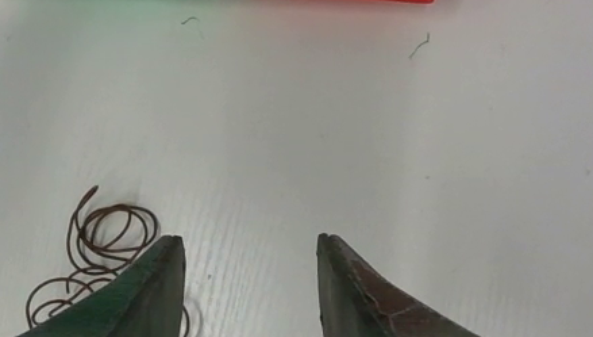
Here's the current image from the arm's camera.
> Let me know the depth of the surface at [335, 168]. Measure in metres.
It's about 0.321 m away.
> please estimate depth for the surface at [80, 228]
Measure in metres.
0.339 m.
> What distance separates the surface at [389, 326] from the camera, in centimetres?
The depth is 8.7 cm.
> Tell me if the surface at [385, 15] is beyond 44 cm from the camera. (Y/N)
N
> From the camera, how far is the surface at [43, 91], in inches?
Estimated at 14.1 in.
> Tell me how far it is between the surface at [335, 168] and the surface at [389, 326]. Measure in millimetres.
236 mm
